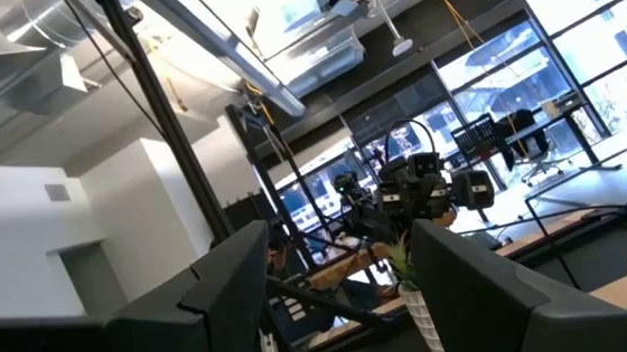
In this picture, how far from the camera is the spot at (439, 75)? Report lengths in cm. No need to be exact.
406 cm
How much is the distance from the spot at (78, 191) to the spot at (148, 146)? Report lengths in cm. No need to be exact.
88 cm
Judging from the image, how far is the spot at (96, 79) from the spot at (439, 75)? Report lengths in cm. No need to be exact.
335 cm
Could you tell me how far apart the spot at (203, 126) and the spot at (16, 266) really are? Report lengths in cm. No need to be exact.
204 cm
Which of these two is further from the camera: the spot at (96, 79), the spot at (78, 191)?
the spot at (78, 191)
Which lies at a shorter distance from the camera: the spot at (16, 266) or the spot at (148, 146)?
the spot at (16, 266)
